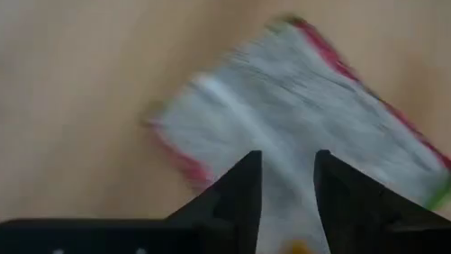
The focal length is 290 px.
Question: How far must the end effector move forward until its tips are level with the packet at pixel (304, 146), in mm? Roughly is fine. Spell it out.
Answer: thirty-eight millimetres

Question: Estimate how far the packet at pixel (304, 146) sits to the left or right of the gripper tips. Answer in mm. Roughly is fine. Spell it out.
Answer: ten millimetres right

